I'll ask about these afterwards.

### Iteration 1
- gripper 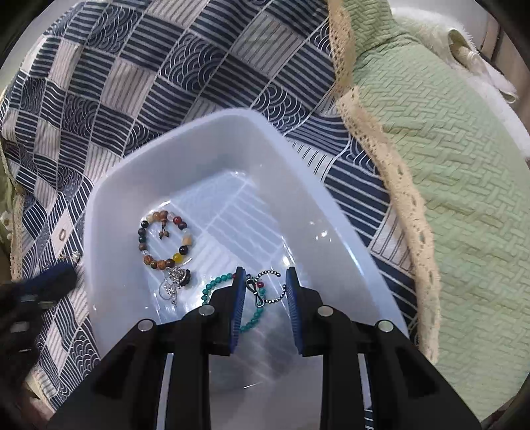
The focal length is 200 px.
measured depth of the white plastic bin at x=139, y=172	19.4cm
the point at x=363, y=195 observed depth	18.2cm

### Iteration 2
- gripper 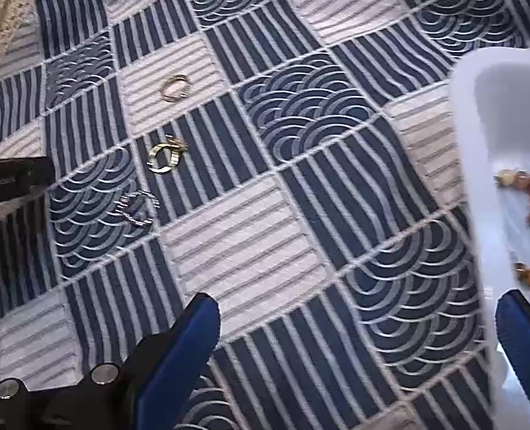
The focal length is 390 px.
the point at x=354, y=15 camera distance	26.7cm
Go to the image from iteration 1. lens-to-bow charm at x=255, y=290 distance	17.8cm
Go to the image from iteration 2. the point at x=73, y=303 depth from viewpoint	21.2cm
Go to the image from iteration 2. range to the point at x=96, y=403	7.1cm
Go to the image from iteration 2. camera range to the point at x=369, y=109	23.2cm
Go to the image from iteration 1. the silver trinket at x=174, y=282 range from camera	18.8cm
